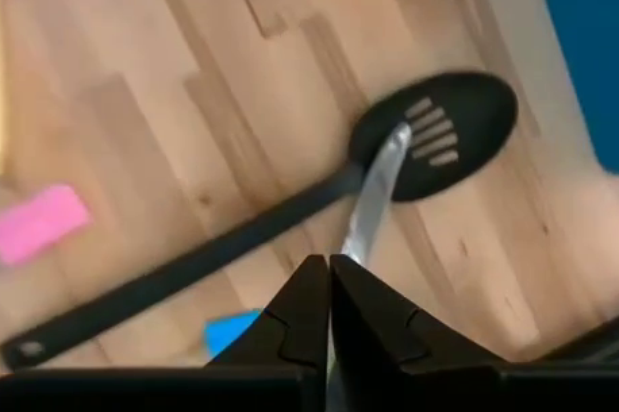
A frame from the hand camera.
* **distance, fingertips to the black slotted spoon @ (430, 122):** 0.181 metres
